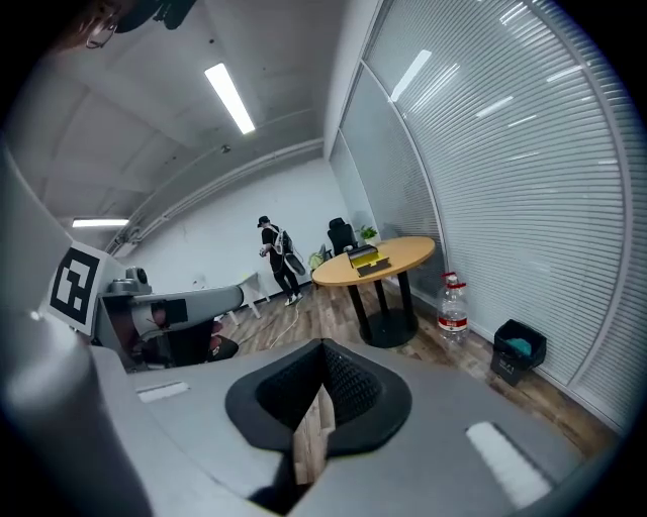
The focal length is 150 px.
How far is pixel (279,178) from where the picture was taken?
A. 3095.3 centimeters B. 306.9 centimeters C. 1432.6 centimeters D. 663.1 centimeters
B
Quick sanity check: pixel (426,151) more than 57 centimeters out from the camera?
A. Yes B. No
A
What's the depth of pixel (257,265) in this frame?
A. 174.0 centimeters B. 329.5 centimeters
B
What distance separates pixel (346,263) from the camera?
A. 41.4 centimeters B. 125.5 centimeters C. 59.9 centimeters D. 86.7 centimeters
B
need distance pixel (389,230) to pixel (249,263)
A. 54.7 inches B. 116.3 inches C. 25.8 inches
B
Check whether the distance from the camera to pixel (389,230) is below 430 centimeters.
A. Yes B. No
A
